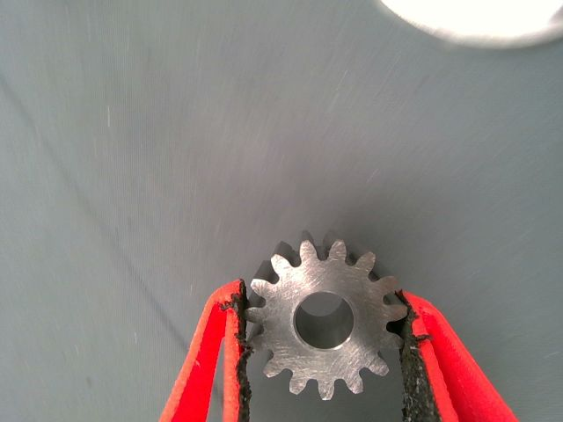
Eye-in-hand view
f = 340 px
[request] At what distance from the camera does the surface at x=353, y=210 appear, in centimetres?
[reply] 14cm
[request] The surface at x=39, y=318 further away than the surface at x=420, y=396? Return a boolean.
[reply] True
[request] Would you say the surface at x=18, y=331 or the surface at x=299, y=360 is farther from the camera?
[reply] The surface at x=18, y=331
